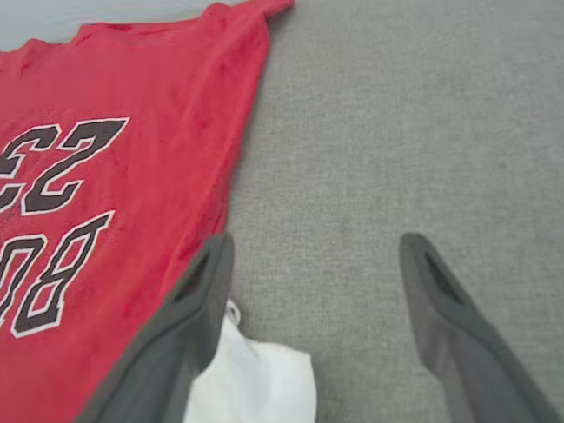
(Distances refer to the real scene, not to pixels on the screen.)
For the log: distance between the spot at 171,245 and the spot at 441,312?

6.2 inches

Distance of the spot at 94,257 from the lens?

8.8 inches

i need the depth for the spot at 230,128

10.0 inches

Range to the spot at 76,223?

9.5 inches

